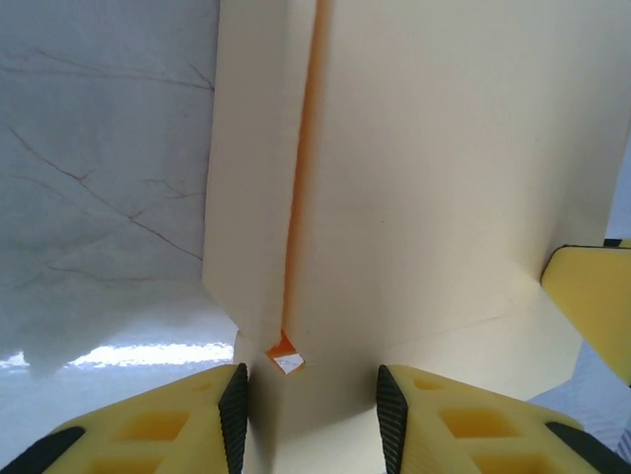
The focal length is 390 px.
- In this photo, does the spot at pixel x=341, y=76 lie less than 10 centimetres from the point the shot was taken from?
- yes
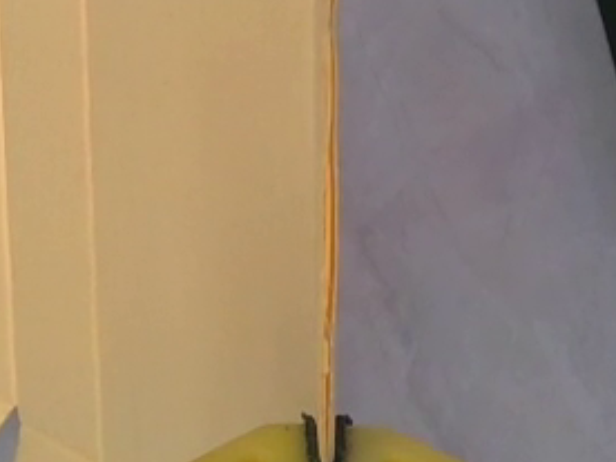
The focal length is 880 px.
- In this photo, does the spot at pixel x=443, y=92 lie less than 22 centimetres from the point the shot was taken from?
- no
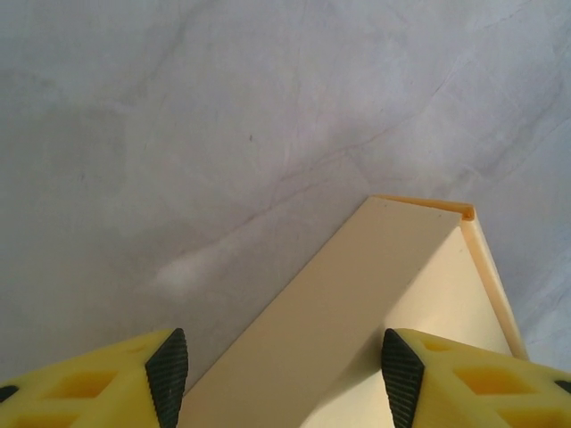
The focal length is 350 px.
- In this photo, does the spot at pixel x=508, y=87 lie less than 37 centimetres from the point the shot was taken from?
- yes
